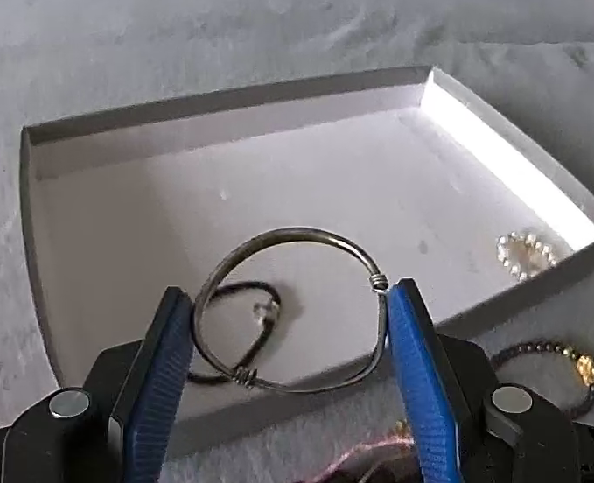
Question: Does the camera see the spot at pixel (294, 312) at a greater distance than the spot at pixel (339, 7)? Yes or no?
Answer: no

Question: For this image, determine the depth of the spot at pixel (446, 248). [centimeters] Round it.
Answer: 29 centimeters

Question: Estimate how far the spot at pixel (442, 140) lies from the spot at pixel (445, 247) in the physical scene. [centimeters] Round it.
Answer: 11 centimeters

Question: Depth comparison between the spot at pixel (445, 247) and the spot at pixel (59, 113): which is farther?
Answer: the spot at pixel (59, 113)

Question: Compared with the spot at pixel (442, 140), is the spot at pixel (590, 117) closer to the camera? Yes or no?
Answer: no

